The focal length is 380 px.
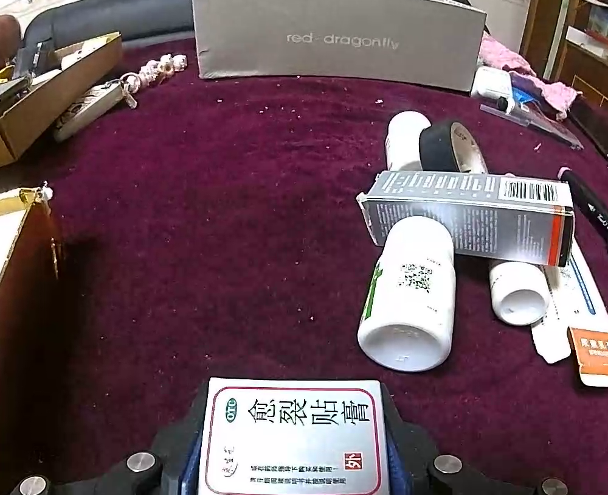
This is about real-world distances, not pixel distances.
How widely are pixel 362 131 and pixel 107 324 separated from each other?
218mm

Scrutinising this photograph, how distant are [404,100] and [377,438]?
1.054ft

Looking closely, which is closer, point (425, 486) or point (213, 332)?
point (425, 486)

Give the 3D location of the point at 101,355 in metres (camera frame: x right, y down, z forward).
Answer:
(-0.080, 0.041, 0.128)

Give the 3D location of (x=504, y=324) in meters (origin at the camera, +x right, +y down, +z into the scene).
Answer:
(0.091, 0.032, 0.148)

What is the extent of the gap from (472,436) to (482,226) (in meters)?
0.083

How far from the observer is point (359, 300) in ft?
0.506

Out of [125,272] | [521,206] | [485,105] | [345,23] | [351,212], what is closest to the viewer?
[521,206]

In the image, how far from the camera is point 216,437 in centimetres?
8.1

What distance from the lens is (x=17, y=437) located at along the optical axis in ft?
0.307

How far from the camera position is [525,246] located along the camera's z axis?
0.137 m

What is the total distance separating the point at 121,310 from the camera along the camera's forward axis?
14.4cm

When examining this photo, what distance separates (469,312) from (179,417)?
0.127 metres

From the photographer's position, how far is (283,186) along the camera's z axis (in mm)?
212

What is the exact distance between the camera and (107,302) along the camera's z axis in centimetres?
14.7

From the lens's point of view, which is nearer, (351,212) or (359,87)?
(351,212)

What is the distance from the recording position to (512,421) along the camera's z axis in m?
0.115

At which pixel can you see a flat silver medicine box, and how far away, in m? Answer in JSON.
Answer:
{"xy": [292, 443], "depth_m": 0.081}
